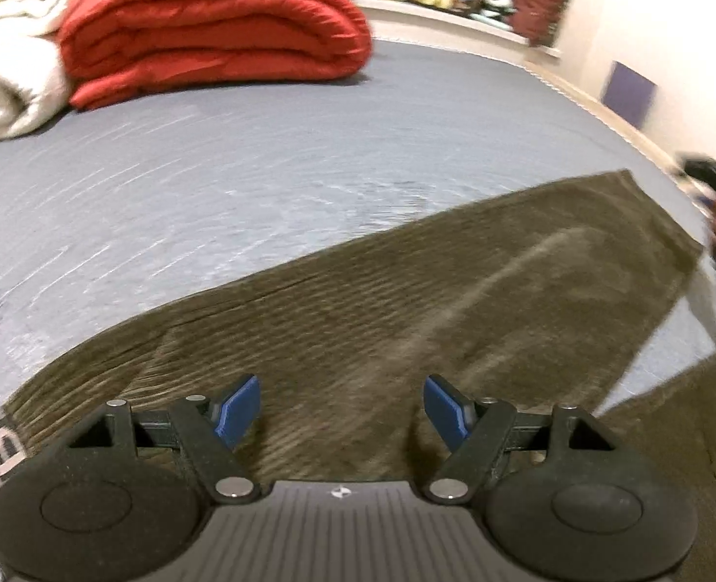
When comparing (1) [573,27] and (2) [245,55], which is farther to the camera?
(1) [573,27]

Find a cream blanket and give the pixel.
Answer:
(2, 79)

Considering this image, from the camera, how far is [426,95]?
688 mm

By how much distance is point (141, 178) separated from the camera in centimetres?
35.5

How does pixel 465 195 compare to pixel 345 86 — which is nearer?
pixel 465 195

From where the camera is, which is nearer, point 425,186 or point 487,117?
point 425,186

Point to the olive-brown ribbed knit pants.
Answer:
[452,319]

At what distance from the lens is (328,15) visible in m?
0.505

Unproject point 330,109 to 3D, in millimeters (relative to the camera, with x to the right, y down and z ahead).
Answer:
(-44, -302, 555)

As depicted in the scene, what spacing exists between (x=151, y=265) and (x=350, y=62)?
556 mm

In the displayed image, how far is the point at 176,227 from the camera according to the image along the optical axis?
1.007ft

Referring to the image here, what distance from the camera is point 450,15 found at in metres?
1.031

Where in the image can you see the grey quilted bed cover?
(256, 176)

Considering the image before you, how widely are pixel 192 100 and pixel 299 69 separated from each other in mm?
208

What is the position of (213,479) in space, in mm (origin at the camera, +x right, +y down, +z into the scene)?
(-28, 37, 61)

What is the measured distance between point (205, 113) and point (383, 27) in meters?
0.891

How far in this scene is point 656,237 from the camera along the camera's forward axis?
44.8 centimetres

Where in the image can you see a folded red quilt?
(212, 30)

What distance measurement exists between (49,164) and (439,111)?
67.8 cm

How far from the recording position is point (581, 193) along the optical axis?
0.474m

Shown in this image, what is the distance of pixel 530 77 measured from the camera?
1182mm
